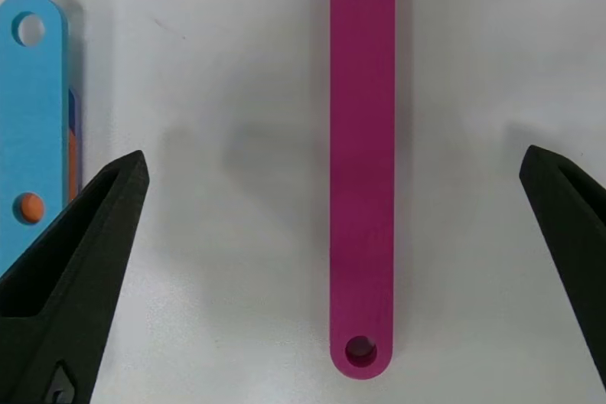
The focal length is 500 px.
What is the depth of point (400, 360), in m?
0.15
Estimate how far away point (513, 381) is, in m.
0.14
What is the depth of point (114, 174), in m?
0.12
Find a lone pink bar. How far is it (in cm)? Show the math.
Location: (363, 147)
Edges: (329, 147), (395, 147)
Size in pixels = 395 − 329 = 66 px
Real size ≈ 1.8 cm
Distance from the camera = focal length × real size ÷ size in pixels = 500 × 1.8 ÷ 66 = 13.6 cm
